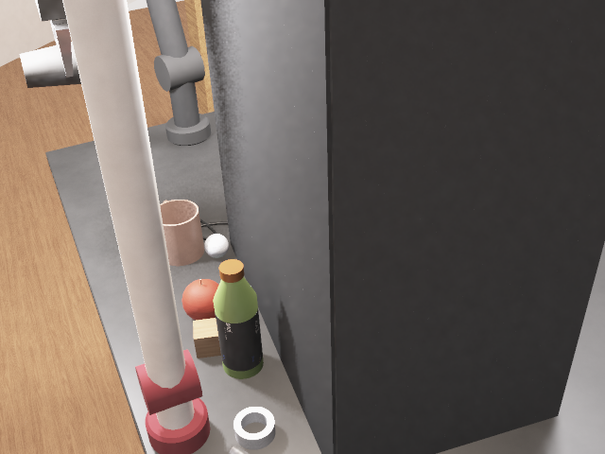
The camera is separated from point (321,449) by 31.5in.
The mug at (182,235) is at a depth of 42.4in.
The distance from the mug at (182,235) to the bottle at (237,323) is 10.8in.
